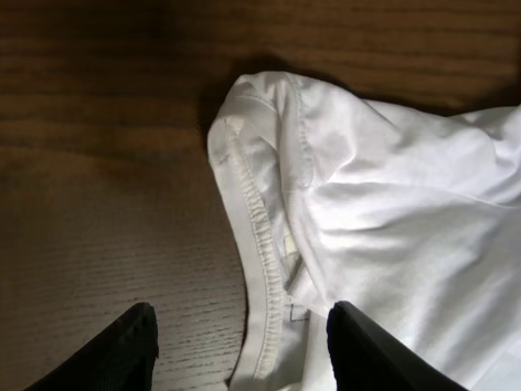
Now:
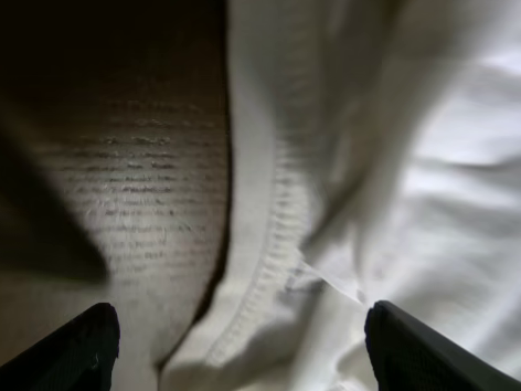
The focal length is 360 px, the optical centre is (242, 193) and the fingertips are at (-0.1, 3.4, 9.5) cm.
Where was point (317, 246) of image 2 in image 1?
[293, 285]
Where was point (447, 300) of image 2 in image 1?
[382, 307]
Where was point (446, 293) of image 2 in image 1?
[379, 303]
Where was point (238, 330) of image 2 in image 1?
[268, 348]
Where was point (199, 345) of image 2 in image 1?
[248, 362]
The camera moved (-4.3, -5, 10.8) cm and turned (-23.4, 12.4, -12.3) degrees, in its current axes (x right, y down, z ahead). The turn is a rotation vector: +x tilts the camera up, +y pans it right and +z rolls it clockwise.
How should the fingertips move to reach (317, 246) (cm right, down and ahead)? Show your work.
Match in image 1: (293, 285)
Lens distortion: small
Without the rotation = (293, 285) rotated by (23.4, -12.4, 12.3) degrees = (209, 136)
Parallax in y = 136 − 246 = -110 px
Pixels from centre = 136 − 193 = -57 px
Depth = (focal length × move down − pixels from centre × move ahead) ÷ parallax = (360 × (-5) − (-57) × 10.8) ÷ (-110) = (-1800 − (-615.6)) ÷ (-110) = -1184.4 ÷ (-110) = 10.8 cm
Right of the camera = (x − centre x) × depth ÷ focal length = (317 − 242) × 10.8 ÷ 360 = 2.2 cm
Down from the camera = (y − centre y) × depth ÷ focal length = (246 − 193) × 10.8 ÷ 360 = 1.6 cm
From the fingertips = (right, down, depth) − fingertips = (2.2, 1.6, 10.8) − (-0.1, 3.4, 9.5) = (2.3, -1.8, 1.3) cm
Between the fingers? no
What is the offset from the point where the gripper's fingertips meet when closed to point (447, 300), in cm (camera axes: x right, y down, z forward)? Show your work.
Match in image 1: (382, 307)
Lens distortion: small
Without the rotation = (382, 307) rotated by (23.4, -12.4, 12.3) degrees = (284, 171)
Parallax in x = 284 − 447 = -163 px
Pixels from centre = 284 − 242 = 42 px
Depth = (focal length × move right − pixels from centre × move ahead) ÷ parallax = (360 × (-4.3) − 42 × 10.8) ÷ (-163) = (-1548 − 453.6) ÷ (-163) = -2001.6 ÷ (-163) = 12.3 cm
Right of the camera = (x − centre x) × depth ÷ focal length = (447 − 242) × 12.3 ÷ 360 = 7.0 cm
Down from the camera = (y − centre y) × depth ÷ focal length = (300 − 193) × 12.3 ÷ 360 = 3.7 cm
From the fingertips = (right, down, depth) − fingertips = (7.0, 3.7, 12.3) − (-0.1, 3.4, 9.5) = (7.1, 0.3, 2.8) cm
Between the fingers? no
